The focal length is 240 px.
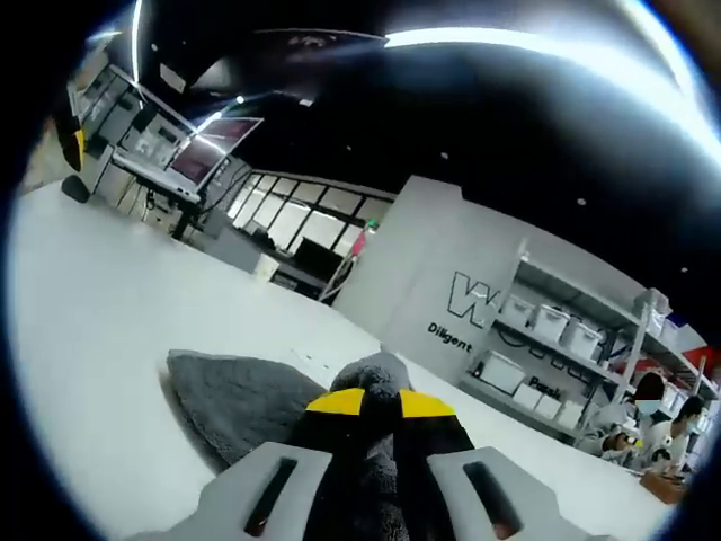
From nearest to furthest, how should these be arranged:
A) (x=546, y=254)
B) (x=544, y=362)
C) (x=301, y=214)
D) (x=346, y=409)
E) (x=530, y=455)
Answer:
1. (x=346, y=409)
2. (x=530, y=455)
3. (x=544, y=362)
4. (x=546, y=254)
5. (x=301, y=214)

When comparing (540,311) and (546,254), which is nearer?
(540,311)

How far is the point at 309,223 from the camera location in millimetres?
4496

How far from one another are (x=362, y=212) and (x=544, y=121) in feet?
10.644

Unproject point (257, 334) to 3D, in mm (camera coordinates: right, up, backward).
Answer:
(-186, -83, -343)

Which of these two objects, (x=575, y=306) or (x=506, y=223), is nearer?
(x=575, y=306)

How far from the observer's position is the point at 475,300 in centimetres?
241.8

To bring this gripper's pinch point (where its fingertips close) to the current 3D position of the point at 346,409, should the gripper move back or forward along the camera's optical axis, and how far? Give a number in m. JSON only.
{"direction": "back", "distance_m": 0.044}

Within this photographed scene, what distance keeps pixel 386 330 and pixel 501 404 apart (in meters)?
1.523

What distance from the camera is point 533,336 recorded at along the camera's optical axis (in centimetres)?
155.9

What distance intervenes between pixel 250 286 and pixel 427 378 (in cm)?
62.2

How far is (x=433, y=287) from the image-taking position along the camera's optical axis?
264.3 cm

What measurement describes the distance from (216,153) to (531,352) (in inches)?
108.25

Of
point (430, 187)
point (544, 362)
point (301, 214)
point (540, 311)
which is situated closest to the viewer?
point (540, 311)

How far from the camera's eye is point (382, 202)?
392.1cm

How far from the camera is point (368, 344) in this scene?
787 millimetres

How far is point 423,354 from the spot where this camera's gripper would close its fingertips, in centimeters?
252.5

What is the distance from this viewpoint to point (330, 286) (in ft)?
9.385

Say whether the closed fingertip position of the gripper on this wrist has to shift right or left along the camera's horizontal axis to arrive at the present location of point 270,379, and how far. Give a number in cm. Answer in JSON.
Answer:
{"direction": "left", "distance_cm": 11.2}

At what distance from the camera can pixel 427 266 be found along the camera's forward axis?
2725 millimetres

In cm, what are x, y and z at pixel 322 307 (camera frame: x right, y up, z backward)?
(-22.4, -10.9, -102.7)

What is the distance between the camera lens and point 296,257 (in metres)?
4.054

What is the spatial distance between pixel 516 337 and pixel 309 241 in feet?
11.542

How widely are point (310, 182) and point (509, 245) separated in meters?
4.204

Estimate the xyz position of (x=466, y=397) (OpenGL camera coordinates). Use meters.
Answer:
(0.316, -0.391, -0.701)

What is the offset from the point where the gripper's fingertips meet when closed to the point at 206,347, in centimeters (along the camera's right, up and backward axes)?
(-19.8, -1.8, -8.4)

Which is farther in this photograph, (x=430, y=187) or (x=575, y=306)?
(x=430, y=187)
